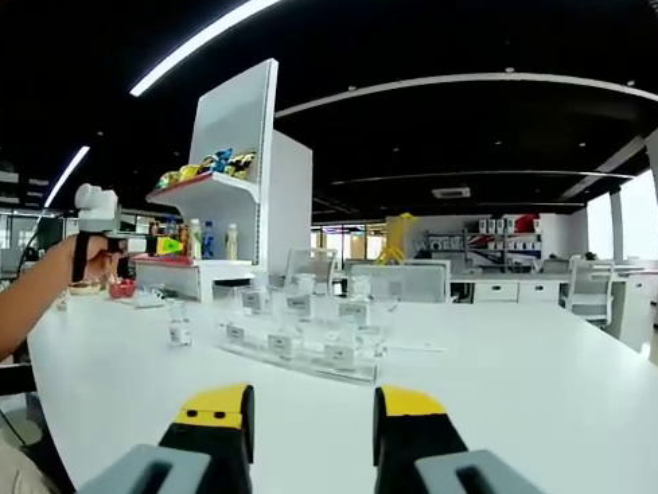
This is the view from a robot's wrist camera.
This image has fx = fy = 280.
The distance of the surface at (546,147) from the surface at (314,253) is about four hundred centimetres.
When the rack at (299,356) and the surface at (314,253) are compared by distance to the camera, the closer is the rack at (299,356).
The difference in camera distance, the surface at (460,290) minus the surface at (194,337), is one hundred eighty-six centimetres.
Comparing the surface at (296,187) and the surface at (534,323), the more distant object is the surface at (296,187).
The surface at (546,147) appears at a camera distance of three hundred twenty-five centimetres.
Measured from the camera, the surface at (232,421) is eight centimetres away.
